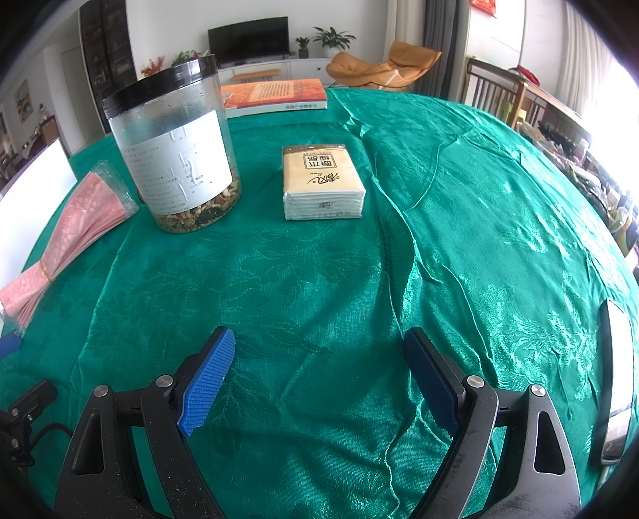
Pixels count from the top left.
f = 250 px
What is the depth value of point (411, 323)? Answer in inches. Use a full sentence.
Point (411, 323) lies at roughly 4.7 in from the camera.

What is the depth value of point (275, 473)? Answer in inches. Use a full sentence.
Point (275, 473) lies at roughly 3.0 in from the camera.

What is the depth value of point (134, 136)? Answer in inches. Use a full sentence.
Point (134, 136) lies at roughly 3.9 in from the camera.

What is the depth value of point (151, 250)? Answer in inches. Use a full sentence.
Point (151, 250) lies at roughly 6.2 in from the camera.

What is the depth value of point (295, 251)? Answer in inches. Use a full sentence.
Point (295, 251) lies at roughly 6.0 in from the camera.

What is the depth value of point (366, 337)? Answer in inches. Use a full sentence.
Point (366, 337) lies at roughly 4.6 in from the camera.

